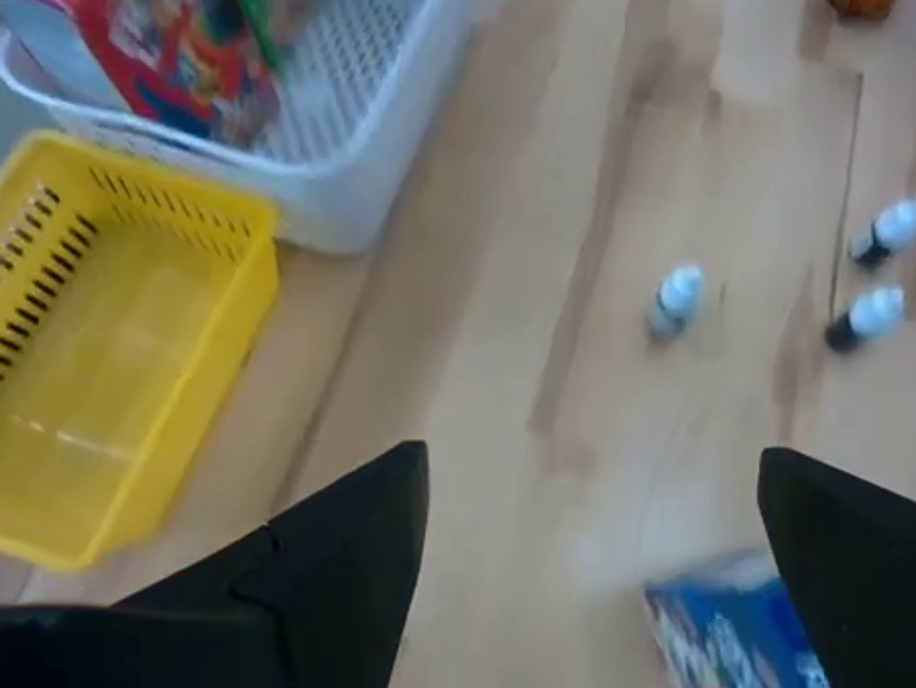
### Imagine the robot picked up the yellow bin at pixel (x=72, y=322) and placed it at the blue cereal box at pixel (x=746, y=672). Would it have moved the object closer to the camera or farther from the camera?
closer

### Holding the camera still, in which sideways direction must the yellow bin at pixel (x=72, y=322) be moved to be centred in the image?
right

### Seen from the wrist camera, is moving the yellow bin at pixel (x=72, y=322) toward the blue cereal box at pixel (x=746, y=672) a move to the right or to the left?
right

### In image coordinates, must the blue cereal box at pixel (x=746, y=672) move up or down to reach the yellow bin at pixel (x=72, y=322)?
up

